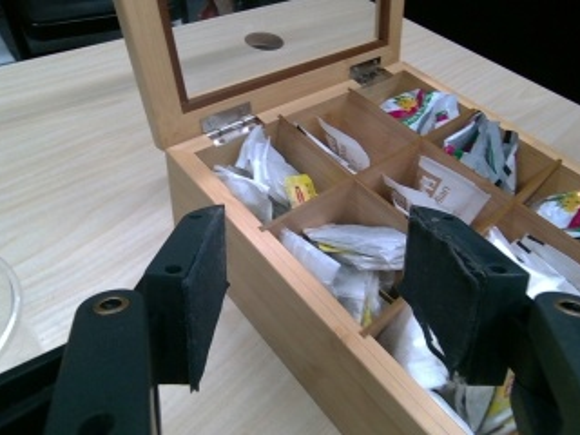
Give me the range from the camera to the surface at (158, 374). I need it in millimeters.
76
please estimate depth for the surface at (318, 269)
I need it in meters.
0.191
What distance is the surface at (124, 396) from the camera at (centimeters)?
5.0
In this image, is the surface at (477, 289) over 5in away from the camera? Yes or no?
No.
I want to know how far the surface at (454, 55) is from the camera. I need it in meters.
0.537
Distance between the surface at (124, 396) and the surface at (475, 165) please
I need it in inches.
10.2
